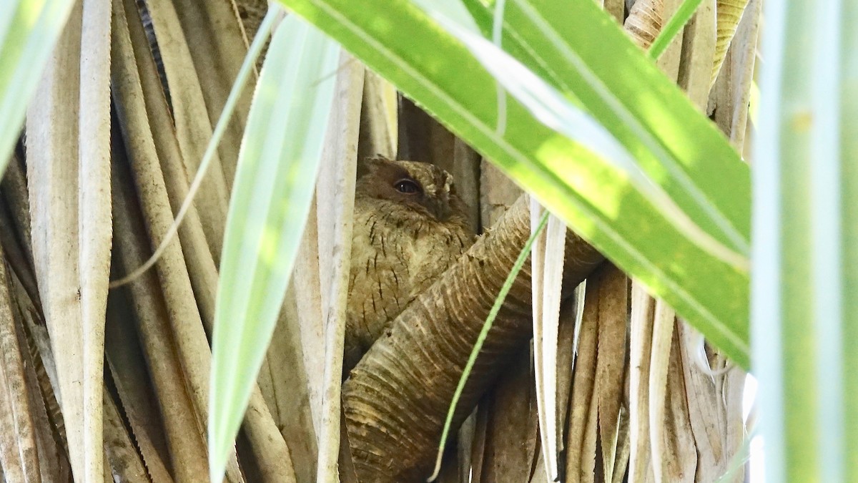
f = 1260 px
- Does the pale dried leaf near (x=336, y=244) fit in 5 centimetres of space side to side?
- Yes
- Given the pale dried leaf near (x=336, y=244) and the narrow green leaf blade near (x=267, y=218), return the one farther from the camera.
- The pale dried leaf
